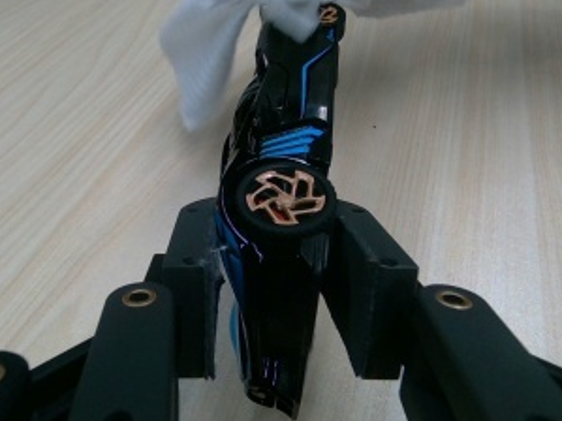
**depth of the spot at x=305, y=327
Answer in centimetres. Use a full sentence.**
Relative to the camera, the spot at x=305, y=327 sits at a depth of 8.4 cm.

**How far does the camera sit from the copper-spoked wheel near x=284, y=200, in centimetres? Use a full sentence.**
Seen from the camera, the copper-spoked wheel near x=284, y=200 lies at a depth of 8.3 cm.

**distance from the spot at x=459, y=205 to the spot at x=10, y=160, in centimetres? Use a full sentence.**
The straight-line distance between the spot at x=459, y=205 and the spot at x=10, y=160 is 21.3 cm.

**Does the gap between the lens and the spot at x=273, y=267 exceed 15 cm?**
no

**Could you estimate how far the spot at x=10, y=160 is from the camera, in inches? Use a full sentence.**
In camera coordinates, the spot at x=10, y=160 has a depth of 7.7 in.

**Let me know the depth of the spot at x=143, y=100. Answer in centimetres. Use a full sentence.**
The spot at x=143, y=100 lies at roughly 22.6 cm from the camera.

